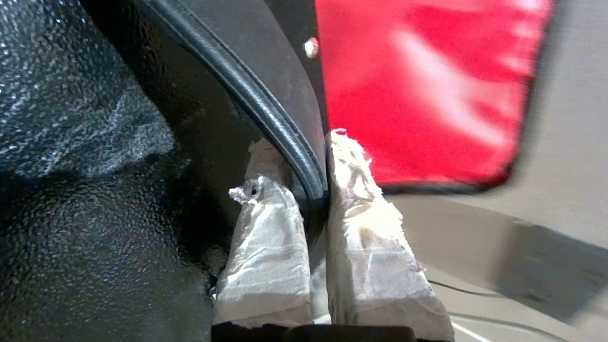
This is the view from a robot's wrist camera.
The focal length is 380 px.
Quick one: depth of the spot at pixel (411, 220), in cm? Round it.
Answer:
46
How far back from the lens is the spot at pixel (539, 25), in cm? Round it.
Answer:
24
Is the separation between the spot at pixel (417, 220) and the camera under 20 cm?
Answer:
No.
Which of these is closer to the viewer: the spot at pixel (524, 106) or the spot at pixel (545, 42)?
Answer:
spot at pixel (545, 42)
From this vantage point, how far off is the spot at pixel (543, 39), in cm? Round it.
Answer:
24
